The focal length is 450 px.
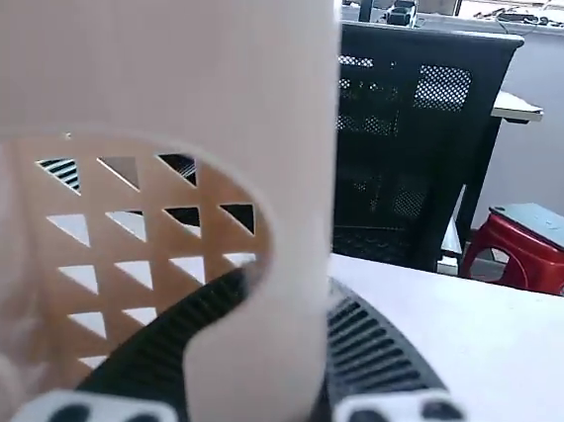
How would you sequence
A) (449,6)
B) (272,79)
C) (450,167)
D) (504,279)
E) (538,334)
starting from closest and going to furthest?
(272,79)
(538,334)
(450,167)
(504,279)
(449,6)

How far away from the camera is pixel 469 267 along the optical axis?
1305 mm

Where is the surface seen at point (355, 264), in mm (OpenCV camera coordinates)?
(62, 45, 382)

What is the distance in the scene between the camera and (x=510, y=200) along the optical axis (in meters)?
1.833

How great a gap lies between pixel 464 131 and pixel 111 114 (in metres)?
0.482

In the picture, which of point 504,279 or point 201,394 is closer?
point 201,394

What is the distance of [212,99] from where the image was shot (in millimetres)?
68

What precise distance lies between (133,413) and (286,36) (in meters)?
0.065

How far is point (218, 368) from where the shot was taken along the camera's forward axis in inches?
3.44

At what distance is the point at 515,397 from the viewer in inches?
10.47

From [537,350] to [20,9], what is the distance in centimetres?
33.9

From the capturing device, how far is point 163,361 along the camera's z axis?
8.9 centimetres

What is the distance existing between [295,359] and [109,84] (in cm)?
5.9

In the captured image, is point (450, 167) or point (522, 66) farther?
point (522, 66)

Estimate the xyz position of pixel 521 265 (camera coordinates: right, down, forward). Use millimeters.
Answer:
(590, 133, 1126)

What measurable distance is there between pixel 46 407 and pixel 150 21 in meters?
0.063

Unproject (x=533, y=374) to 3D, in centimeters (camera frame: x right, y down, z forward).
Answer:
(15.5, 10.1, 28.4)

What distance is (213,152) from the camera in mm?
71

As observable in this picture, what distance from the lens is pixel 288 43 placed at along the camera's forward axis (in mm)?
68

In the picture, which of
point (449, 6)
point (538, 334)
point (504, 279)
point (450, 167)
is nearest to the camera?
point (538, 334)

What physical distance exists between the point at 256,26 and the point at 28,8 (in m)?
0.032

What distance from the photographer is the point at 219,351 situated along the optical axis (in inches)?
3.42
